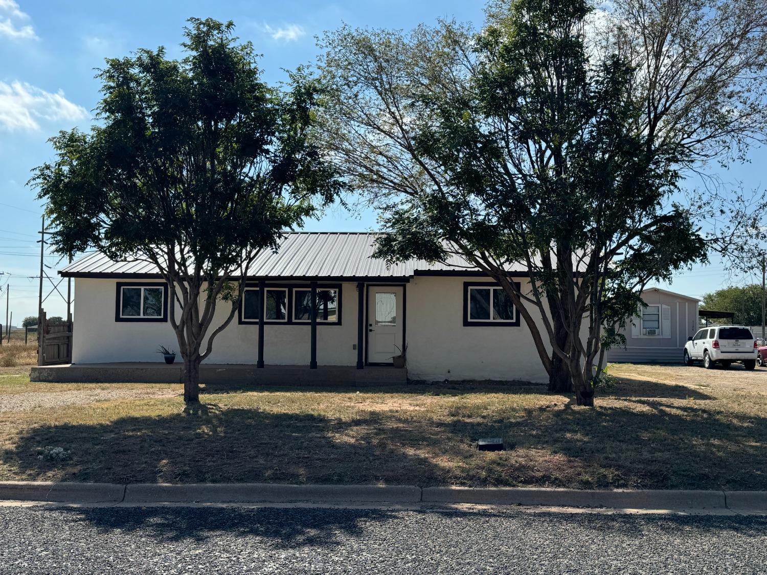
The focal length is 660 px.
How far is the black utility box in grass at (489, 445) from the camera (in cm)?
783.2
